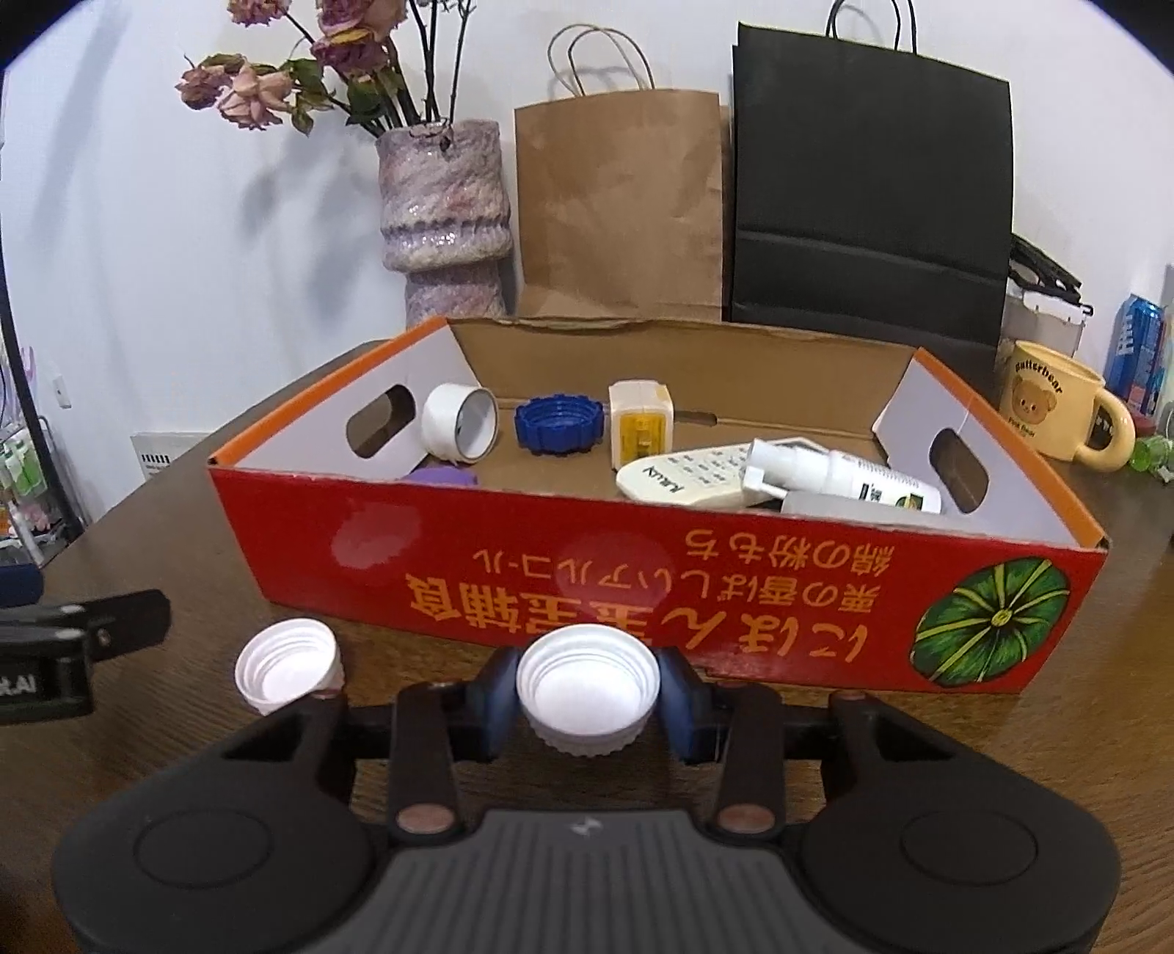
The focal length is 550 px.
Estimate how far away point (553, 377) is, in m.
0.362
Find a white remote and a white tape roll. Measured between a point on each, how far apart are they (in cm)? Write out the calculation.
White remote: at (687, 478), depth: about 24.1 cm
White tape roll: at (458, 422), depth: about 29.6 cm
Gap in the image plane: about 12.3 cm
Depth gap = 29.6 - 24.1 = 5.5 cm
Total distance = sqrt(gap in the image plane^2 + depth gap^2) = sqrt(12.3^2 + 5.5^2) = 13.5 cm
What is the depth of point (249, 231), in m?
0.581
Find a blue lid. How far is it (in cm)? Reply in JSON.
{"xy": [560, 422], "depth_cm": 30.7}
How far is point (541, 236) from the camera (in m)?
0.482
